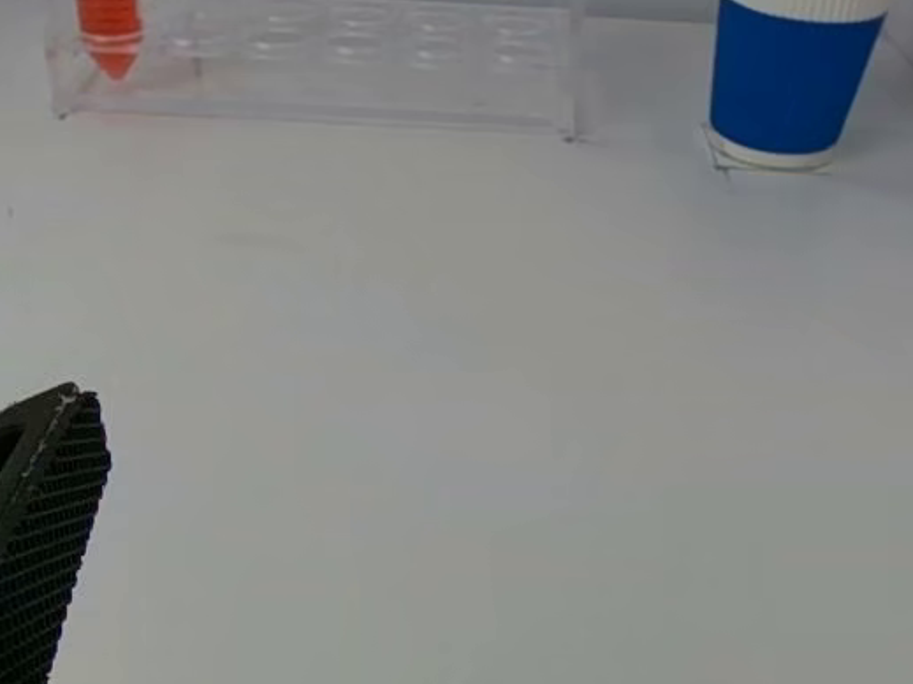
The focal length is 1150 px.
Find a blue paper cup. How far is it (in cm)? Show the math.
Position in the image: (801, 9)
Endpoints: (717, 35), (871, 47)
Size in pixels = sqrt((871 - 717)^2 + (47 - 35)^2) = 154 px
Actual size ≈ 6.3 cm
Depth = focal length * actual size / size in pixels = 1150 * 6.3 / 154 = 47.0 cm
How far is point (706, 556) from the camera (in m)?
0.310
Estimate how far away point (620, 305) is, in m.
0.409
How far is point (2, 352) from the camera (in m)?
0.369
